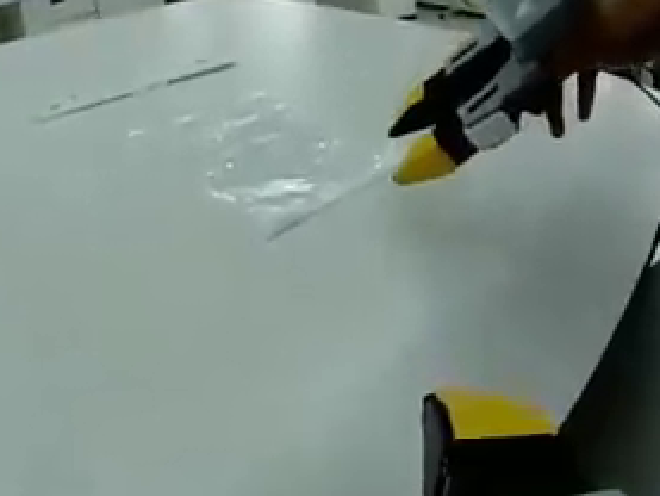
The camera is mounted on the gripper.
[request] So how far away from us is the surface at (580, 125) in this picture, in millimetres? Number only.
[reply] 547
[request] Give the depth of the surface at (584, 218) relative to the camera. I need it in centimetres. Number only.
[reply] 38.4
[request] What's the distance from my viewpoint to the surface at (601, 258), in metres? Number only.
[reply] 0.340
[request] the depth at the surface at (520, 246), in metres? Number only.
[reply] 0.351
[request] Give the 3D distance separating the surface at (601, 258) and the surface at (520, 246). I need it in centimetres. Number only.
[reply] 6.9
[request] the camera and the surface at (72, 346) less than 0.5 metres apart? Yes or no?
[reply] Yes.
